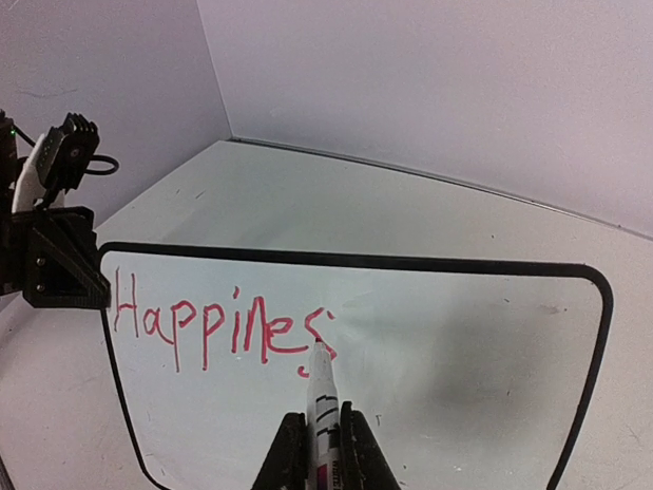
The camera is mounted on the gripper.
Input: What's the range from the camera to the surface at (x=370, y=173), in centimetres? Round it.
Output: Approx. 60 centimetres.
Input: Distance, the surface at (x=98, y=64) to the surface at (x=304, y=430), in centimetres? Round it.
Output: Approx. 72 centimetres.
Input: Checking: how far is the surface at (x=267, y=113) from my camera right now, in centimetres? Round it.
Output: Approx. 75 centimetres.
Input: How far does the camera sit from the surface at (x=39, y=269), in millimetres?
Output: Approx. 203 millimetres.
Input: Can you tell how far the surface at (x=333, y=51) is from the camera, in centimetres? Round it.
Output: Approx. 57 centimetres.
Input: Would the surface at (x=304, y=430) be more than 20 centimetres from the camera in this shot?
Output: Nope.
